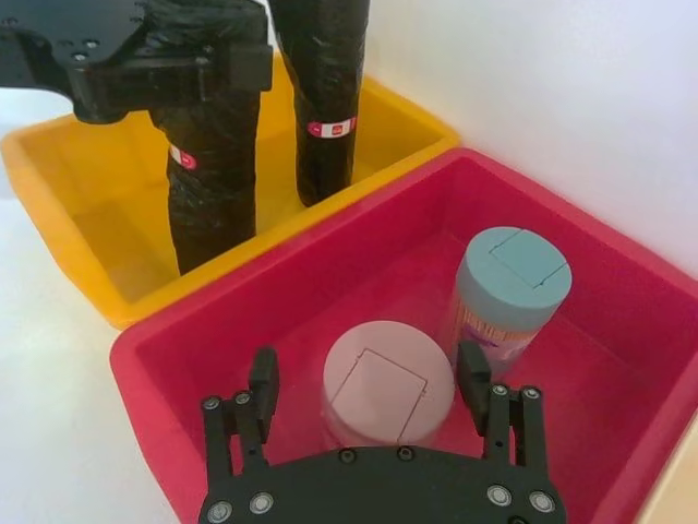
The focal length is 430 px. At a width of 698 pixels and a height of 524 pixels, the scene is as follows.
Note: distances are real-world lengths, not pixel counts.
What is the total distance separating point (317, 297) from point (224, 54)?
13.7 centimetres

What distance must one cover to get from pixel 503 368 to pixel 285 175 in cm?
21.9

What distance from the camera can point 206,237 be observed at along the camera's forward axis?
0.243 metres

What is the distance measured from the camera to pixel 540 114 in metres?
0.248

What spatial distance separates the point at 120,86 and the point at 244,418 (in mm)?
126

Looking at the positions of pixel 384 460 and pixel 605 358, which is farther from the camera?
pixel 605 358

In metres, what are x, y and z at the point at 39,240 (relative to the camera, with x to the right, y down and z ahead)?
(-0.212, -0.015, 0.294)

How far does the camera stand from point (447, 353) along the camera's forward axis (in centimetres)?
23.9

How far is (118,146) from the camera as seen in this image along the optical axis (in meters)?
0.302

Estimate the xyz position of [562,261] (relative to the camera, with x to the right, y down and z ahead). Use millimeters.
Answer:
(100, 0, 197)

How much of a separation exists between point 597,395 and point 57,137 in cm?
36.1

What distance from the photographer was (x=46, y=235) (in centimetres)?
21.3

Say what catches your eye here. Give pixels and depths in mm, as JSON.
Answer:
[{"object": "pink-lidded jar", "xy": [387, 377], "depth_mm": 157}, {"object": "blue-lidded jar", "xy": [512, 278], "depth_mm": 191}, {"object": "bin floor", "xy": [144, 249], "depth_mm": 298}]

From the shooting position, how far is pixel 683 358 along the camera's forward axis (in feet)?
0.646

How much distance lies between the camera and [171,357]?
0.631 feet

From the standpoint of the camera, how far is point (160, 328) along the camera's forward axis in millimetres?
180

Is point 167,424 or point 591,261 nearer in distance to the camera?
point 167,424

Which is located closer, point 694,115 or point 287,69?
point 694,115
